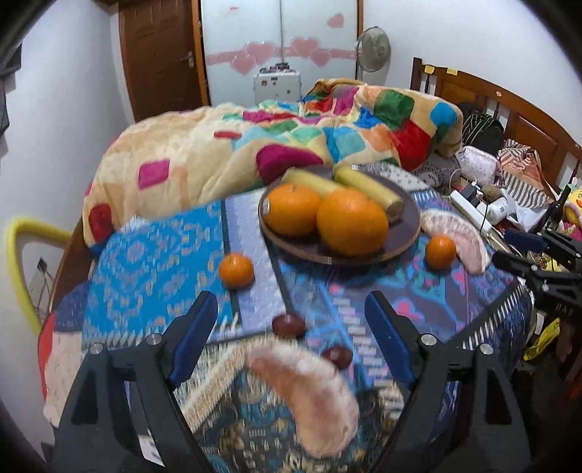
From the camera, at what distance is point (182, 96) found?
6.298 ft

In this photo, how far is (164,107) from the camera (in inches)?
75.98

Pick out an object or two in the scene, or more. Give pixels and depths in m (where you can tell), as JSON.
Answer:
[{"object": "small tangerine", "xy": [236, 271], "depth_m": 0.194}, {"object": "colourful quilt", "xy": [255, 146], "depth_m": 0.460}, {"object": "wooden headboard", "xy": [509, 109]}, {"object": "dark round plate", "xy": [409, 237], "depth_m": 0.212}, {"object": "pink pomelo segment", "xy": [309, 393], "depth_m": 0.117}]

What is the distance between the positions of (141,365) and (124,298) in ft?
0.658

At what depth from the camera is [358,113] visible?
0.730 m

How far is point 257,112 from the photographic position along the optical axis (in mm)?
869

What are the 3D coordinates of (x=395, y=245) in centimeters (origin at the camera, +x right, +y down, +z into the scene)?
(10.4, 1.1, 20.9)

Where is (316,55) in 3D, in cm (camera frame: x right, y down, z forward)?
(22.8, -165.6, 157.0)

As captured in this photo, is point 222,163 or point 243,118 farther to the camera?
point 243,118

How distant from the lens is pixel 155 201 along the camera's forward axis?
441 mm

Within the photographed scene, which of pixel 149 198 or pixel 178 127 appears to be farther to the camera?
pixel 178 127

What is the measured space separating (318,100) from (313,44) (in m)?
1.153

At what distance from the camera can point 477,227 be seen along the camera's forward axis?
49.1 centimetres

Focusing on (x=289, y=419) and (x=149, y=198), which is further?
(x=149, y=198)

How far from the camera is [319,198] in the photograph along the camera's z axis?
0.225m

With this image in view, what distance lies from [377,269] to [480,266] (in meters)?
0.134

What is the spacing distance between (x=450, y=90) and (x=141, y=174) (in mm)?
1691

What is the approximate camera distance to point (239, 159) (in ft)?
1.493
